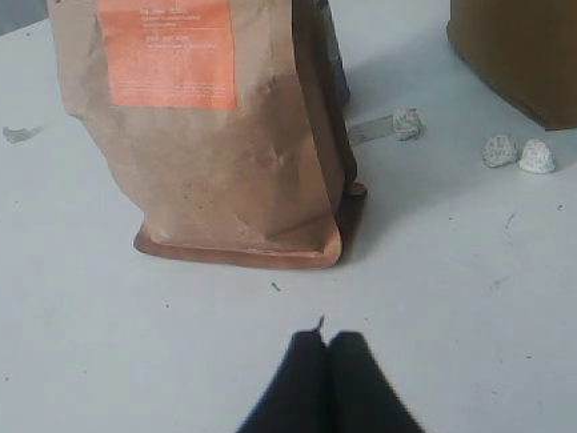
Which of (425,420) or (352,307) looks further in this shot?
(352,307)

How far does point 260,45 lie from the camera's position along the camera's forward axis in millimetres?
240

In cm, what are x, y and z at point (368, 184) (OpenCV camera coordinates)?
(4.6, -1.8, 37.0)

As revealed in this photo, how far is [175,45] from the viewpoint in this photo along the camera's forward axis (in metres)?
0.249

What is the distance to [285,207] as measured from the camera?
0.289 metres

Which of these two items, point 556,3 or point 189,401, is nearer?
point 189,401

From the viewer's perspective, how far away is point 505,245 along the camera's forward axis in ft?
1.021

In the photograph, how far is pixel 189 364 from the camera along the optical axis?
0.298m

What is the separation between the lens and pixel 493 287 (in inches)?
11.55

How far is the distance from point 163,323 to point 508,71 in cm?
24.0

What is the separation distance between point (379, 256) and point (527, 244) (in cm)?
7.1

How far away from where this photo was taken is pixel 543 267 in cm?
29.6

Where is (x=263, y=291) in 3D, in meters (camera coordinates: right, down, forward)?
(-0.012, 0.037, 0.324)

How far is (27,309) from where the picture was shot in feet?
1.152

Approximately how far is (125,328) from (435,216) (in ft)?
0.540

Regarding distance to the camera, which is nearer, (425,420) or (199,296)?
(425,420)

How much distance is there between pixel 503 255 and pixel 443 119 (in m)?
0.125

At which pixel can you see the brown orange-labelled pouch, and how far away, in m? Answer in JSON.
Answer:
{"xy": [208, 88], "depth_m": 0.253}
